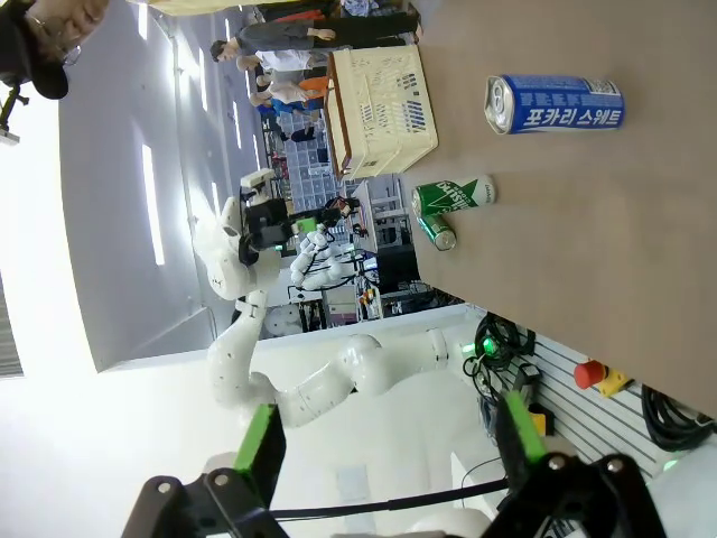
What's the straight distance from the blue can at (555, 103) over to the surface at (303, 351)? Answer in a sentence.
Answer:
distance from the blue can at (555, 103) to the surface at (303, 351) is roughly 1.072 m
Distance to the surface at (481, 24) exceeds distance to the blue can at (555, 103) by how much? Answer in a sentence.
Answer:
In this image, the surface at (481, 24) is behind the blue can at (555, 103) by roughly 0.296 m.
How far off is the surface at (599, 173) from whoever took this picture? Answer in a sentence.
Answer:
The picture puts the surface at (599, 173) at a depth of 0.399 m.
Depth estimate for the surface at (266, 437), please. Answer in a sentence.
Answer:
Along the camera's viewing axis, the surface at (266, 437) is 0.112 m out.
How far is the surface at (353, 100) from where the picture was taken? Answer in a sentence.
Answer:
The surface at (353, 100) appears at a camera distance of 0.793 m.
